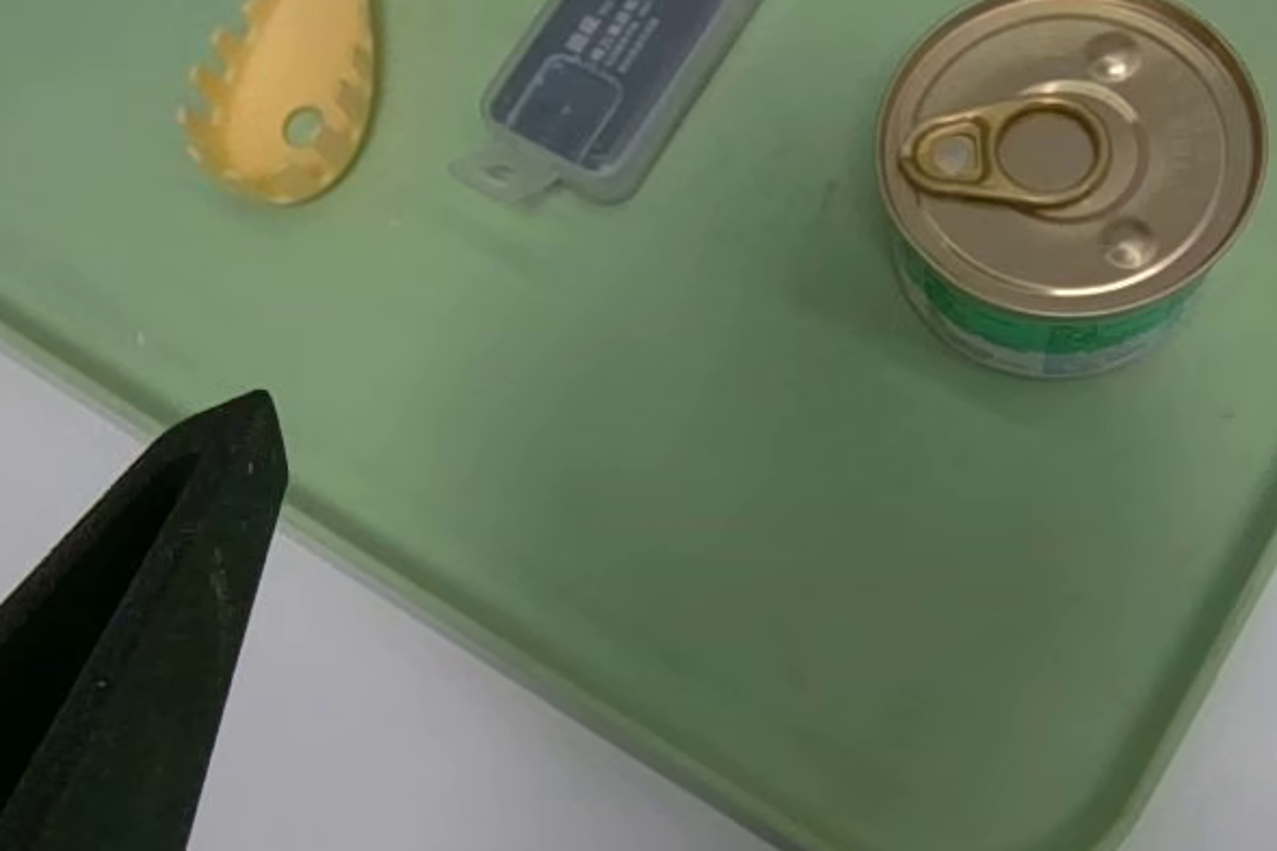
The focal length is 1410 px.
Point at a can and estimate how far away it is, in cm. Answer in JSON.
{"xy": [1072, 133], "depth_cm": 24.7}
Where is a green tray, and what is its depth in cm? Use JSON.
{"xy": [860, 566], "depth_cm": 26.6}
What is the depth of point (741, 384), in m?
0.28
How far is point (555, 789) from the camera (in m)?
0.27
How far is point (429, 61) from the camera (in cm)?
31.1
